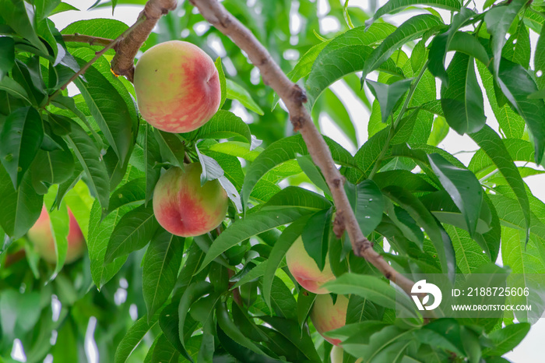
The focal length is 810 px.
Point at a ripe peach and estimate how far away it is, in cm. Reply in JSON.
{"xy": [177, 86], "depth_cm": 65.4}
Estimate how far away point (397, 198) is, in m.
0.591
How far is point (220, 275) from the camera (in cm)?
68.9
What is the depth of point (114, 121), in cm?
63.8
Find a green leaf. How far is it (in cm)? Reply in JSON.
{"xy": [504, 167], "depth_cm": 61.3}
